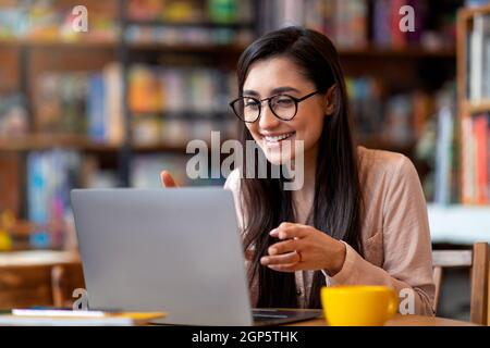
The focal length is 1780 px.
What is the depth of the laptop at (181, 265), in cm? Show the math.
Opposite edges: (72, 190), (267, 316)
Physical size ~ 35.8 cm
Size in pixels = sqrt((267 - 72)**2 + (316 - 190)**2) = 232 px
Depth = focal length * physical size / size in pixels = 1780 * 35.8 / 232 = 274.7 cm
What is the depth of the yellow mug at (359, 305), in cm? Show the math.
Opposite edges: (322, 305), (397, 305)
Physical size ~ 11.4 cm
Size in pixels = 397 - 322 = 75 px
Depth = focal length * physical size / size in pixels = 1780 * 11.4 / 75 = 270.6 cm
